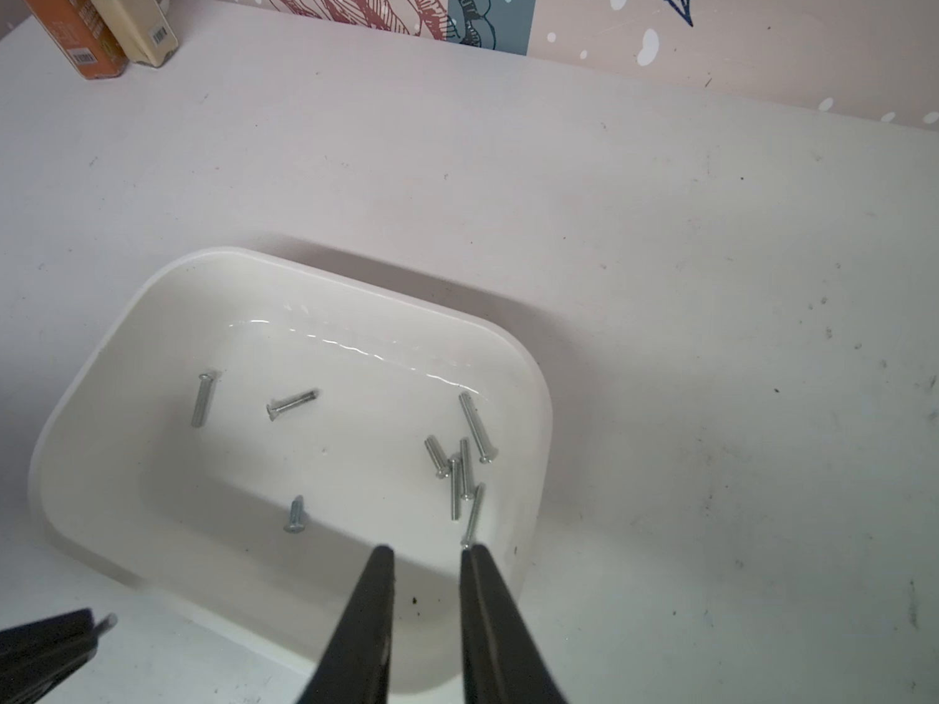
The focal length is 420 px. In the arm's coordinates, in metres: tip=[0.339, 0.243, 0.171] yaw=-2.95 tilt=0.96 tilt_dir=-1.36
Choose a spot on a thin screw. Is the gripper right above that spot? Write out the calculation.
Thin screw: pixel (487, 448)
Spot straight below the gripper: (431, 569)
Gap right in the picture: about 0.036 m
Gap up in the picture: about 0.063 m
Picture right, in the arm's axes = (cos(yaw), sin(yaw)) = (cos(-2.95), sin(-2.95)) = (-0.982, -0.190)
Picture up, in the arm's axes = (-sin(yaw), cos(yaw)) = (0.190, -0.982)
Move = gap right * picture right + gap up * picture up = 0.036 * (-0.982, -0.190) + 0.063 * (0.190, -0.982) = (-0.023, -0.069) m
New position = tip + move = (0.339, 0.243) + (-0.023, -0.069) = (0.316, 0.174) m
Distance to move = sqrt((-0.023)^2 + (-0.069)^2) = 0.073 m
Lined up (within 0.02 m)? 0.073 >= 0.02, so no
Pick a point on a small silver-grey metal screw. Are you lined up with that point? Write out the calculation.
Small silver-grey metal screw: pixel (279, 406)
Spot straight below the gripper: (431, 569)
Gap right in the picture: about -0.100 m
Gap up in the picture: about 0.089 m
Picture right, in the arm's axes = (cos(yaw), sin(yaw)) = (cos(-2.95), sin(-2.95)) = (-0.982, -0.190)
Picture up, in the arm's axes = (-sin(yaw), cos(yaw)) = (0.190, -0.982)
Move = gap right * picture right + gap up * picture up = -0.100 * (-0.982, -0.190) + 0.089 * (0.190, -0.982) = (0.115, -0.068) m
New position = tip + move = (0.339, 0.243) + (0.115, -0.068) = (0.454, 0.175) m
Distance to move = sqrt(0.115^2 + (-0.068)^2) = 0.134 m
Lined up (within 0.02 m)? 0.134 >= 0.02, so no
